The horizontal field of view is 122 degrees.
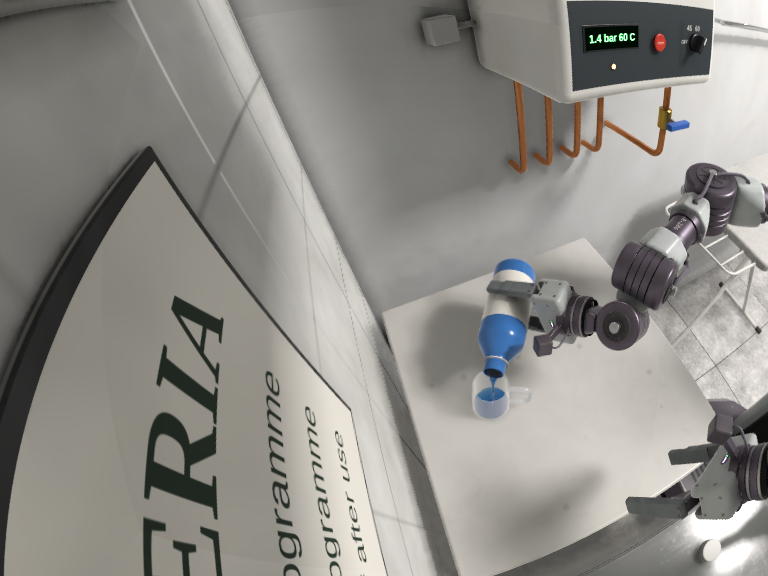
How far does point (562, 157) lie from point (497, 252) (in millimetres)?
326

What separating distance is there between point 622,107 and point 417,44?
0.583m

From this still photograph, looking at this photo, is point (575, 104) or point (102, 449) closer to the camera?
point (102, 449)

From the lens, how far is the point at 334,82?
1.916ft

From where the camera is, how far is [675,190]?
3.170 ft

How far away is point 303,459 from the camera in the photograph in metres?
0.203

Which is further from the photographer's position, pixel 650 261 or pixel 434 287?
pixel 434 287

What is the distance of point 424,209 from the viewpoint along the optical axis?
832 mm

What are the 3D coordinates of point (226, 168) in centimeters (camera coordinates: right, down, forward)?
(-13.1, -9.9, 26.9)

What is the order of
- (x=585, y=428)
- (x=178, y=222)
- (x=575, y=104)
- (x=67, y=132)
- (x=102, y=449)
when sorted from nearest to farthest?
(x=102, y=449) < (x=67, y=132) < (x=178, y=222) < (x=585, y=428) < (x=575, y=104)

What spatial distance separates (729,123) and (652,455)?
1.252 metres

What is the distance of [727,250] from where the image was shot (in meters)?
1.388

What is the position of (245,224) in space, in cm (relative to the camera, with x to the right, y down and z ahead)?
(-11.4, -5.2, 27.7)

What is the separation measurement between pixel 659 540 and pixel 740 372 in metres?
1.452

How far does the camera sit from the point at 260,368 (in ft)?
0.650

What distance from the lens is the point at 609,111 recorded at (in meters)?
0.719

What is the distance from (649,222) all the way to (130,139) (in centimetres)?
143.8

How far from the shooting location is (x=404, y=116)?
2.168ft

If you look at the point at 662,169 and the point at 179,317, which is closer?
the point at 179,317

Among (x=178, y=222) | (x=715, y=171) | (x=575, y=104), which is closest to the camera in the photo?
(x=178, y=222)

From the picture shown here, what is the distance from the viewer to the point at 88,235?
0.093 meters

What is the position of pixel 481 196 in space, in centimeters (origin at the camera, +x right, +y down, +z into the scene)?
(23.8, -22.4, 83.9)

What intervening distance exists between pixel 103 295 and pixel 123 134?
95 mm
